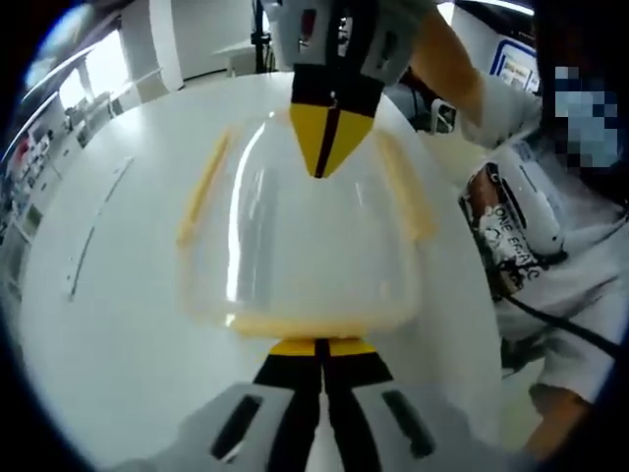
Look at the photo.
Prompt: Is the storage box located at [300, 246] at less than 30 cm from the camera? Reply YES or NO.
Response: YES

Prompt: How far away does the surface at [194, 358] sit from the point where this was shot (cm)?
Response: 12.8 cm

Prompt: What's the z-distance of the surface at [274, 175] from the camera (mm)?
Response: 236 mm

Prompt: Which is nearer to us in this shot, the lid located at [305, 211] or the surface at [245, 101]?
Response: the lid located at [305, 211]

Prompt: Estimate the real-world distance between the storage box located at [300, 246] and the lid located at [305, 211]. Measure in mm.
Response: 40 mm

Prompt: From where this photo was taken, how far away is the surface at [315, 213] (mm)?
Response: 209 mm

